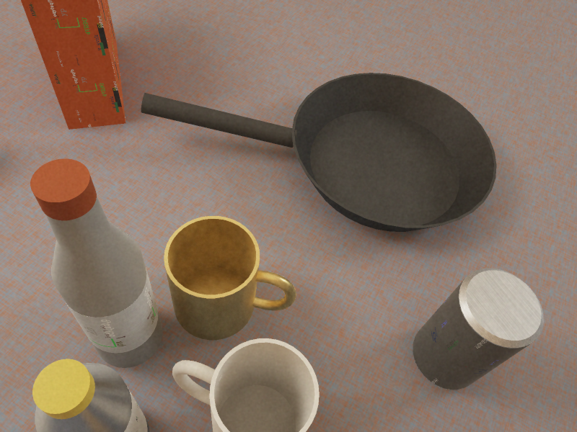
The depth of the mug at [218, 270] is 49.5cm.
Measured from the camera, the closer of the pan at [373, 148] and the bottle at [84, 399] is the bottle.
The surface at [549, 320] has a depth from the camera of 50.7cm.
The distance from the camera to the surface at [129, 263] is 32.7cm.
The distance from the camera to the surface at [131, 289] is 33.6cm.
